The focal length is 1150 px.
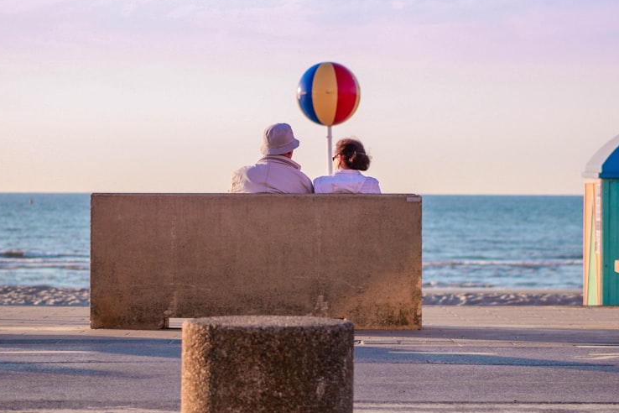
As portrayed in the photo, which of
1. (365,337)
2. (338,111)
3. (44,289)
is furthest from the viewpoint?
(44,289)

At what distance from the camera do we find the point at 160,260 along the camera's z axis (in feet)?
33.1

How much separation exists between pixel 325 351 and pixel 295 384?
0.20m

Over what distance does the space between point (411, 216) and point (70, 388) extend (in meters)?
3.88

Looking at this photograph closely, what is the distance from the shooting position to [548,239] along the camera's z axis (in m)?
79.5

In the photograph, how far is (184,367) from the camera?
17.1 feet

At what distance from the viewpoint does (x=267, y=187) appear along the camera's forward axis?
10201 mm

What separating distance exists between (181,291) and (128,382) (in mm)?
2822

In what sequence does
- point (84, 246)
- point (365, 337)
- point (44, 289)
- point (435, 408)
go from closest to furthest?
1. point (435, 408)
2. point (365, 337)
3. point (44, 289)
4. point (84, 246)

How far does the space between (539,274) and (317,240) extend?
1651 inches

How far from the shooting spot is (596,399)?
6768 millimetres

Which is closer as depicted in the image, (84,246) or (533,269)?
(533,269)

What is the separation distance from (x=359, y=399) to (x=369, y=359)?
1.43 metres

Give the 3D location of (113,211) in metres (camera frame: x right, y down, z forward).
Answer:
(-1.71, 0.04, 10.08)

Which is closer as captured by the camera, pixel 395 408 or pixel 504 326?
pixel 395 408

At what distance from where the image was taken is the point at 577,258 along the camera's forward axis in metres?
61.9

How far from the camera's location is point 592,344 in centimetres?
920

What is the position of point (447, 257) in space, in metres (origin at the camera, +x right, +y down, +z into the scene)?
(7.67, 2.82, 63.94)

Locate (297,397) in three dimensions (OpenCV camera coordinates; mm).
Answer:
(-52, 826, 5005)

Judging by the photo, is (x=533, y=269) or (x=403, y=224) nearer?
(x=403, y=224)

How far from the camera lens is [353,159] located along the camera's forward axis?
34.1ft

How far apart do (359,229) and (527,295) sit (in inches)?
592

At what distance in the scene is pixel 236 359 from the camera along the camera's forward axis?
499cm
